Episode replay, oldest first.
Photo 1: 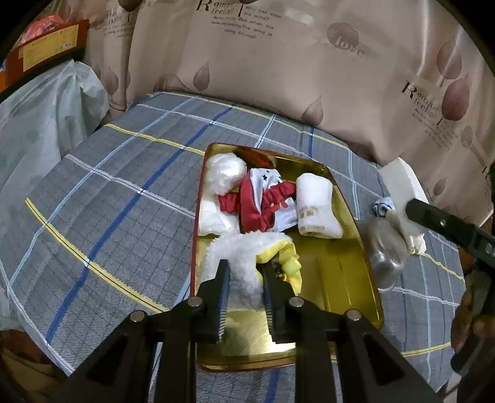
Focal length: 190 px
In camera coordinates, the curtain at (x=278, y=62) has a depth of 31.7 cm.
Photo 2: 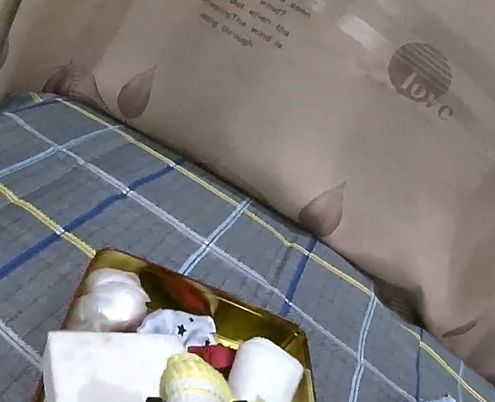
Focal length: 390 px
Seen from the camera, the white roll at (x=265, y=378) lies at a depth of 23.6 cm.
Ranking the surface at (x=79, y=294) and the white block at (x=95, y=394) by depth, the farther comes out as the surface at (x=79, y=294).
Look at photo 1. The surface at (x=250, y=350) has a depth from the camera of 13.7 cm.
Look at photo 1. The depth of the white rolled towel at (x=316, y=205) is 21.0 cm.
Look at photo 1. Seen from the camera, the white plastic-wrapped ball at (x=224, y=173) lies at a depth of 18.1 cm.
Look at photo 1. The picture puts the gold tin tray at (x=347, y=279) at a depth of 18.6 cm.
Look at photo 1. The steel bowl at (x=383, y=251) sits 19.7 cm from the camera.
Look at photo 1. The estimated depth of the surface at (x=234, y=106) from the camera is 41.3 cm.
